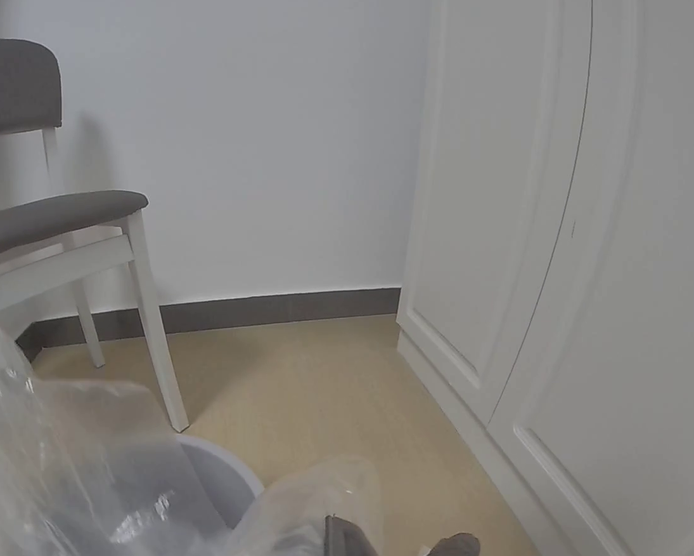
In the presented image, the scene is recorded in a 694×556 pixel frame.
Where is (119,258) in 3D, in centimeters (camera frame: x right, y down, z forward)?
(-31.3, -4.1, 39.8)

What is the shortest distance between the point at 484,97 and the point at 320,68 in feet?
1.47

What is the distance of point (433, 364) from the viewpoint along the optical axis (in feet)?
2.31

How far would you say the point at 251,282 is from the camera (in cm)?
91.2

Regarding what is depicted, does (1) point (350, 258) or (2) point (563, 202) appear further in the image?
(1) point (350, 258)

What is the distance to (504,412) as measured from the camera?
467 millimetres

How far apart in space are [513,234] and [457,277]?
0.16 metres

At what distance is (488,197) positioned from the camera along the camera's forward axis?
51.7cm

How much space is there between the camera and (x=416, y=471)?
1.668 ft

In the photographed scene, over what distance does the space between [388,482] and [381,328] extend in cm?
55.5

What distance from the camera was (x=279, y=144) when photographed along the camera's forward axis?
810 millimetres

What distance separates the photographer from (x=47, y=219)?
0.29 meters

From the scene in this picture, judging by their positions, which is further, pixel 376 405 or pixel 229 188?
pixel 229 188

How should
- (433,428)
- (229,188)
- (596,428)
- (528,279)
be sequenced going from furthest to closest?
(229,188)
(433,428)
(528,279)
(596,428)

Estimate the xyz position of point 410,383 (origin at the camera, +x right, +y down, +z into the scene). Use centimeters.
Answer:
(15.6, 24.7, 75.4)

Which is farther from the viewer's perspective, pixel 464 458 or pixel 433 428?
pixel 433 428

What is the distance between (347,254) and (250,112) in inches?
18.16

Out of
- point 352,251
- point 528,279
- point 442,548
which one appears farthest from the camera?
point 352,251

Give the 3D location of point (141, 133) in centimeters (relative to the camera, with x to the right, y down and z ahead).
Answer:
(-48.1, -37.2, 69.5)

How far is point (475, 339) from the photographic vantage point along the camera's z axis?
0.55 m

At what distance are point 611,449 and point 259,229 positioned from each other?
0.85 meters

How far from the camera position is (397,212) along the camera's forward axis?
0.97m

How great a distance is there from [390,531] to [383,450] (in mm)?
166
